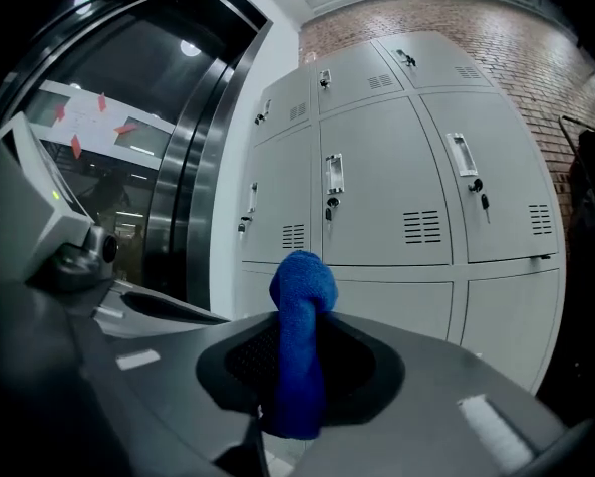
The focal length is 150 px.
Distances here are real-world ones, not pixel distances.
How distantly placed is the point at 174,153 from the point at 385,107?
0.68m

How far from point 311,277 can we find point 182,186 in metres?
0.54

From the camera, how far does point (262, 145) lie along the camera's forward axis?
0.53 m

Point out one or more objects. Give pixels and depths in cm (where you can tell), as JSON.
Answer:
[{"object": "brick wall", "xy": [547, 34]}, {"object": "locker doors", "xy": [386, 195], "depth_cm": 27.5}, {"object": "cloth", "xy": [300, 335], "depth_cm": 7.6}]

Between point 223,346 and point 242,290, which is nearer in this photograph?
point 223,346

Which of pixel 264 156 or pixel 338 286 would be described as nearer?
pixel 338 286

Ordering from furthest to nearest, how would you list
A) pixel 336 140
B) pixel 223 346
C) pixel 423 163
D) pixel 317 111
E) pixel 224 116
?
pixel 224 116
pixel 317 111
pixel 336 140
pixel 423 163
pixel 223 346

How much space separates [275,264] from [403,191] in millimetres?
357

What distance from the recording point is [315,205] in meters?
0.37

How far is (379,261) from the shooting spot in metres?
0.27

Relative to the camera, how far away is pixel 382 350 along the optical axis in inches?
1.94

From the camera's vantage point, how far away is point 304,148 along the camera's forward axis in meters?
0.41

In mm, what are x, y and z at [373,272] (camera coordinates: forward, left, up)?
(272, -149, -67)

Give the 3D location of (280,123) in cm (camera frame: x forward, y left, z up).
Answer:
(49.1, 6.9, 43.5)

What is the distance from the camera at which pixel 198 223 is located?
1.388 feet

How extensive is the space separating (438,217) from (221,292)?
2.072 ft

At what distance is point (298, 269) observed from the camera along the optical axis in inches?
3.73

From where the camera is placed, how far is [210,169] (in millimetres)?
458
